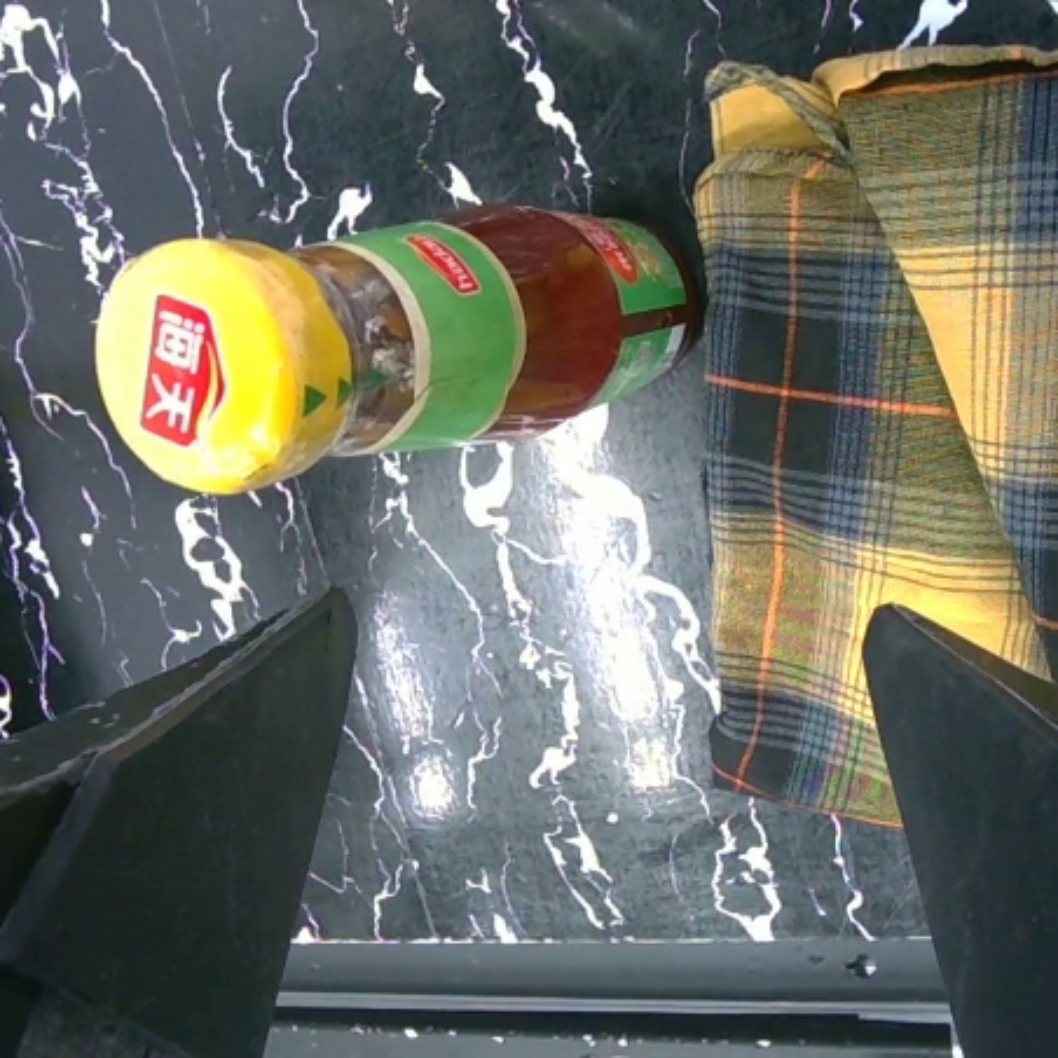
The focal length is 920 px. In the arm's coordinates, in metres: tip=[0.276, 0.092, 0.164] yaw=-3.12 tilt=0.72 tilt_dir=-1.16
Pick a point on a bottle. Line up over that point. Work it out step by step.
Bottle: pixel (256, 361)
Where the gripper would land: (745, 485)
Error right in the image ≈ -0.030 m
Error up in the image ≈ 0.045 m
Image right, in the arm's axes = (cos(yaw), sin(yaw)) = (cos(-3.12), sin(-3.12)) = (-1.000, -0.022)
Image up, in the arm's axes = (-sin(yaw), cos(yaw)) = (0.022, -1.000)
Move = error right · image right + error up · image up = -0.030 · (-1.000, -0.022) + 0.045 · (0.022, -1.000) = (0.031, -0.044) m
Goal = tip + move = (0.276, 0.092) + (0.031, -0.044) = (0.307, 0.048) m
Length of the move = √(0.031² + (-0.044)²) = 0.054 m
Lined up before the move (within 0.02 m)? 0.054 ≥ 0.02, so no
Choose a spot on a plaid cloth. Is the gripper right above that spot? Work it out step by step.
Plaid cloth: pixel (1031, 338)
Where the gripper would land: (745, 485)
Error right in the image ≈ 0.071 m
Error up in the image ≈ 0.042 m
Image right, in the arm's axes = (cos(yaw), sin(yaw)) = (cos(-3.12), sin(-3.12)) = (-1.000, -0.022)
Image up, in the arm's axes = (-sin(yaw), cos(yaw)) = (0.022, -1.000)
Move = error right · image right + error up · image up = 0.071 · (-1.000, -0.022) + 0.042 · (0.022, -1.000) = (-0.070, -0.044) m
Goal = tip + move = (0.276, 0.092) + (-0.070, -0.044) = (0.206, 0.048) m
Length of the move = √((-0.070)² + (-0.044)²) = 0.083 m
Lined up (within 0.02 m)? 0.083 ≥ 0.02, so no
